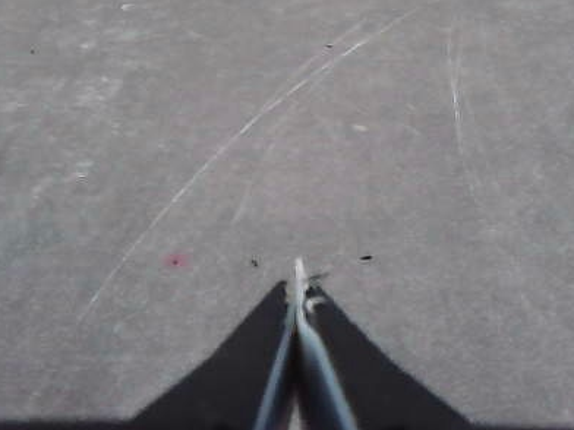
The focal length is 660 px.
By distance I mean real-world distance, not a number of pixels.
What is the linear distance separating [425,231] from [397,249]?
20 millimetres

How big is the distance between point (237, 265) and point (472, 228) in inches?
4.59

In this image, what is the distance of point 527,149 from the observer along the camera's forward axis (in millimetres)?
382

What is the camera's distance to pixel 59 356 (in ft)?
0.874

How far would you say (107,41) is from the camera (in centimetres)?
50.4

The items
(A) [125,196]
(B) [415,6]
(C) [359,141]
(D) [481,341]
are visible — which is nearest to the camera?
(D) [481,341]

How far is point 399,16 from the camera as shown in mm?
545

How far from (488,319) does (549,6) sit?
1.270 ft

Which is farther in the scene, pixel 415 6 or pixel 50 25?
pixel 415 6

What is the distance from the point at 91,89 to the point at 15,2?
193mm

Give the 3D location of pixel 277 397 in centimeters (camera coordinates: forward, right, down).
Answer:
(10.1, -0.1, 2.7)

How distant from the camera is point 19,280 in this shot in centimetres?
29.9

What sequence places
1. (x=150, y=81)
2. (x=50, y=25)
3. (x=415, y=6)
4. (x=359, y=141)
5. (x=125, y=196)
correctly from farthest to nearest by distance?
(x=415, y=6), (x=50, y=25), (x=150, y=81), (x=359, y=141), (x=125, y=196)

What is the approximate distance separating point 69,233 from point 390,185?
166 mm

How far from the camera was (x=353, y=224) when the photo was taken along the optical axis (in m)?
0.329

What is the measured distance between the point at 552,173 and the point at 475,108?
78 mm

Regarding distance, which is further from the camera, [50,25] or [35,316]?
[50,25]

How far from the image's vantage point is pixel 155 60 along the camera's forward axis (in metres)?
0.478

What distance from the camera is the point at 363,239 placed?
0.320 metres

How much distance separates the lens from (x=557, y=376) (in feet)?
0.841

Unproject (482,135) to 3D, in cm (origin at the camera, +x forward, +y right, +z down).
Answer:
(39.4, 11.8, -4.8)

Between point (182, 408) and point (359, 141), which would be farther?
point (359, 141)

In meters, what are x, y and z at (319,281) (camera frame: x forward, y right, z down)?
(0.297, 0.015, 0.030)
